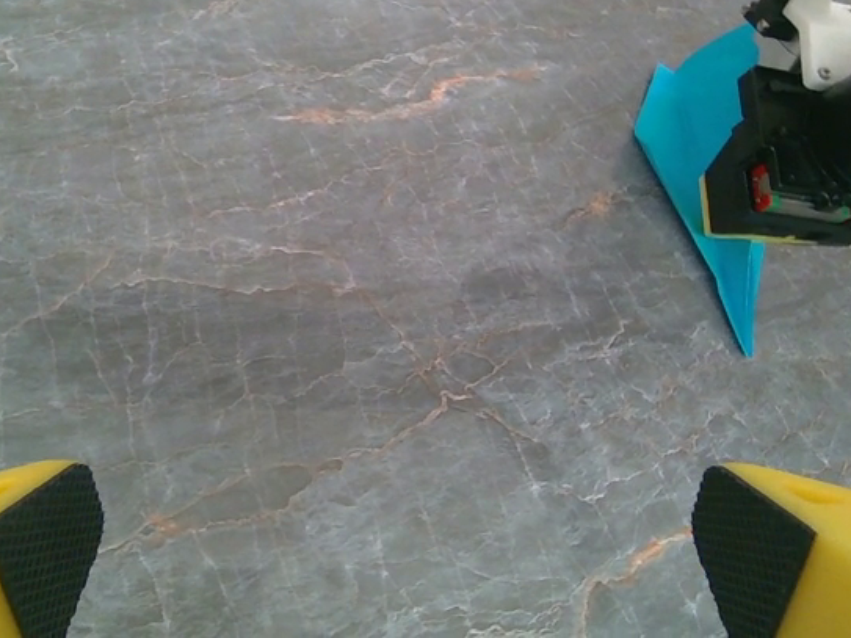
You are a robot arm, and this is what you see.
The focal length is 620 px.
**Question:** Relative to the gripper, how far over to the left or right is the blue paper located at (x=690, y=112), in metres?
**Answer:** 0.179 metres to the right.

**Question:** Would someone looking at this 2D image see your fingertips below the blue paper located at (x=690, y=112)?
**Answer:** Yes.

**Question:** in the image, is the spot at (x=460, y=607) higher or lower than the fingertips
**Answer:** Lower.

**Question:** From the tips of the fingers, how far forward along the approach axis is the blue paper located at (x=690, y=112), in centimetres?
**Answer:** Around 31.2 centimetres.

